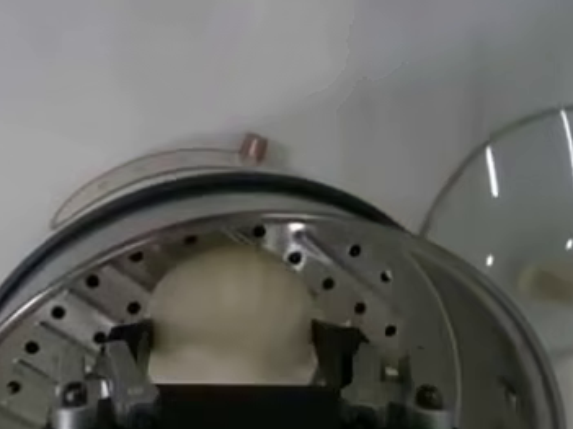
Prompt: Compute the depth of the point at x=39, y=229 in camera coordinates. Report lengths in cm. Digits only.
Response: 37.0

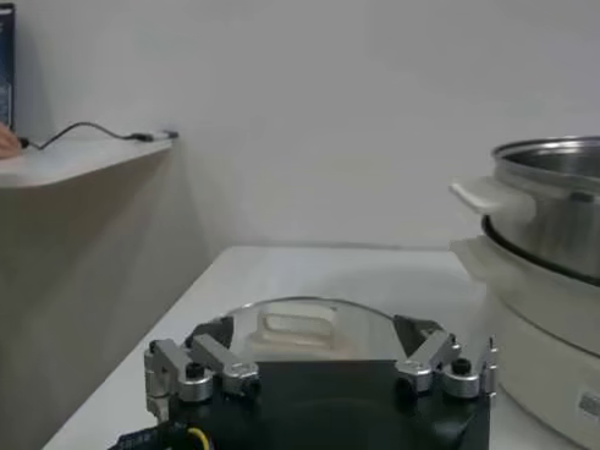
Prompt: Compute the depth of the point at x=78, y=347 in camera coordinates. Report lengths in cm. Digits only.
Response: 91.9

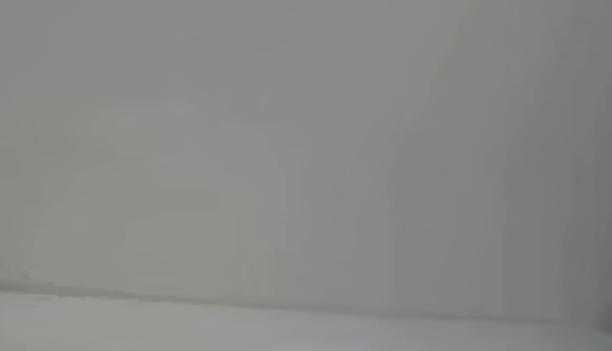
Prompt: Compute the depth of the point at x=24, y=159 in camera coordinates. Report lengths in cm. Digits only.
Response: 65.7

